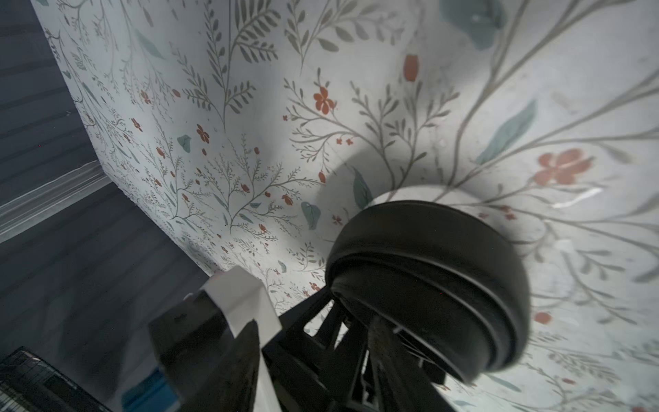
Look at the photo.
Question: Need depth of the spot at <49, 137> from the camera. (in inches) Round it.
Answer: About 17 in

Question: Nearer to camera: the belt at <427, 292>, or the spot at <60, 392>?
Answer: The belt at <427, 292>

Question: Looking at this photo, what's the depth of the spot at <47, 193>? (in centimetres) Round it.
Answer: About 51 cm

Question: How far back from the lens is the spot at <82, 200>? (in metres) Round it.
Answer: About 0.55 m

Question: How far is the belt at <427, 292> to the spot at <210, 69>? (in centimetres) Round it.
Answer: About 19 cm

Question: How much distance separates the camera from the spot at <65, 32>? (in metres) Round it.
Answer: About 0.25 m

